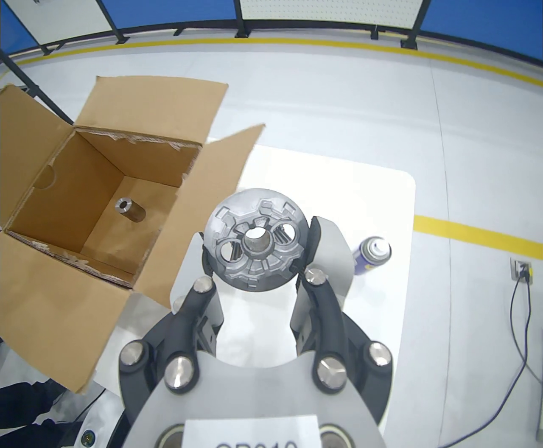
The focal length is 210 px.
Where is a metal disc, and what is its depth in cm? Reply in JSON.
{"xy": [255, 243], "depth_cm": 10.6}
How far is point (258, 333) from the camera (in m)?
0.361
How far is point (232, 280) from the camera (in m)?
0.108
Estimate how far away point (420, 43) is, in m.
1.617
